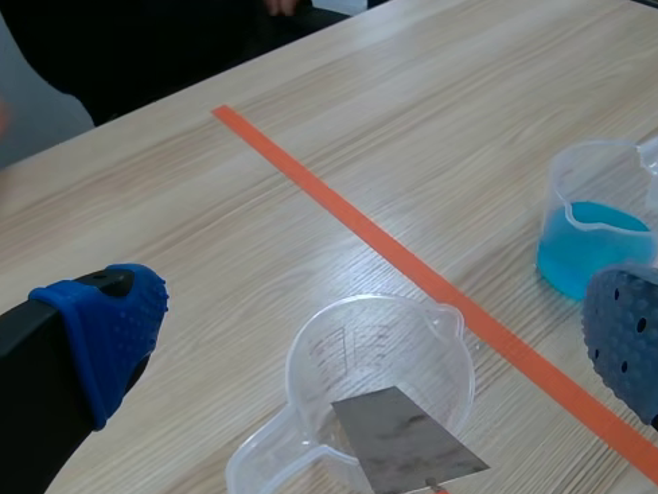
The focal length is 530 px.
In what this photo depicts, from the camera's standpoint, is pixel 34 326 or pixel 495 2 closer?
pixel 34 326

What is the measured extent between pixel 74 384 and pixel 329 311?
0.661 feet

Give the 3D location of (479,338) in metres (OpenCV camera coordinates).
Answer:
(0.105, 0.064, 0.365)

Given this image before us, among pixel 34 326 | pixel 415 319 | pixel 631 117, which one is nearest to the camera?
pixel 34 326

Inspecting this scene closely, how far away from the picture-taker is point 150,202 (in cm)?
48.4

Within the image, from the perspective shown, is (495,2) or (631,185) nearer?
(631,185)

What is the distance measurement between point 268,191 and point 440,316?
25.1cm

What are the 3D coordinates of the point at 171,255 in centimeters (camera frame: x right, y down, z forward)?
(-13.0, 0.7, 43.8)

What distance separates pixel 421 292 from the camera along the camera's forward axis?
396mm

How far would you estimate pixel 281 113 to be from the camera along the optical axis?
56.8 centimetres

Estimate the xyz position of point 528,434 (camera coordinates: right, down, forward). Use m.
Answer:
(0.122, 0.115, 0.318)

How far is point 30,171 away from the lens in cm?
52.6

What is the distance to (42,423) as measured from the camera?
80 millimetres

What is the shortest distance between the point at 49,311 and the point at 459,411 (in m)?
0.215

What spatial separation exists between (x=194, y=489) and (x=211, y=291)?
0.149m

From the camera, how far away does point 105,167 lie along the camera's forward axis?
0.524 m

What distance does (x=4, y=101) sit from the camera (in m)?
0.918

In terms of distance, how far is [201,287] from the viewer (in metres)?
0.413

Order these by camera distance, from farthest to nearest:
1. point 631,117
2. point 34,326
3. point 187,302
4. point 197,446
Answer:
point 631,117
point 187,302
point 197,446
point 34,326

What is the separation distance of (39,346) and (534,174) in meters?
0.467

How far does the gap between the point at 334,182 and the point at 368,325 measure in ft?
0.702

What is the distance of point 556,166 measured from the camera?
35.2 cm

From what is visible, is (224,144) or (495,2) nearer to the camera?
(224,144)
